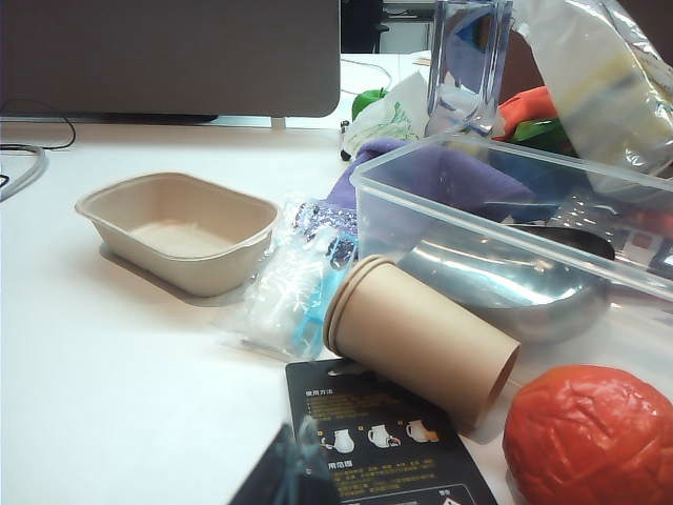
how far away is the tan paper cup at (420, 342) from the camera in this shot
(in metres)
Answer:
0.265 m
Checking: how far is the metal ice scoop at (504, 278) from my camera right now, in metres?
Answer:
0.277 m
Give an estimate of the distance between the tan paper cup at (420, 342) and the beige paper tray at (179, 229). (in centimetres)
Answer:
31.1 cm
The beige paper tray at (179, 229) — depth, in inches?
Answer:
19.0 in
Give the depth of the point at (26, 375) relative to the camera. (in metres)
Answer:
0.315 m
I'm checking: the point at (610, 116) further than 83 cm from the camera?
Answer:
No
